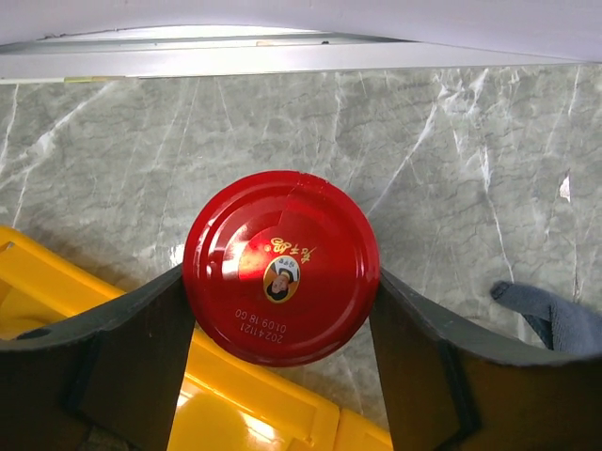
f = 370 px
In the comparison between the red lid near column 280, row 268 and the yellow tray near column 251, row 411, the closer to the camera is the red lid.
